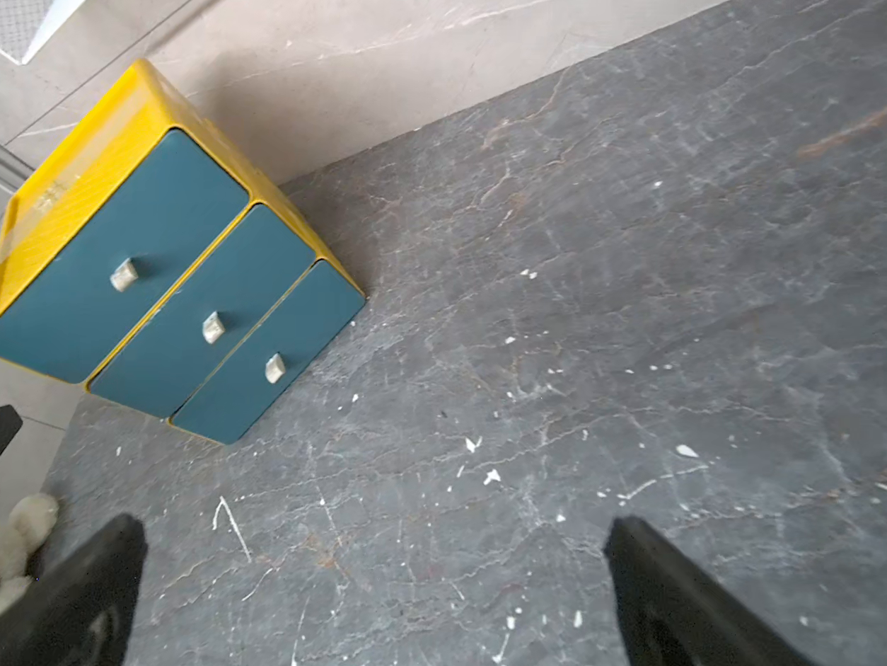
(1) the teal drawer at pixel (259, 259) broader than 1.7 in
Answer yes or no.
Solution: Yes
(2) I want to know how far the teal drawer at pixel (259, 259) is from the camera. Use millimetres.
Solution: Around 362 mm
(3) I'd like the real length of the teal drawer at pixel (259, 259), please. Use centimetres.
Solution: Around 17.4 cm
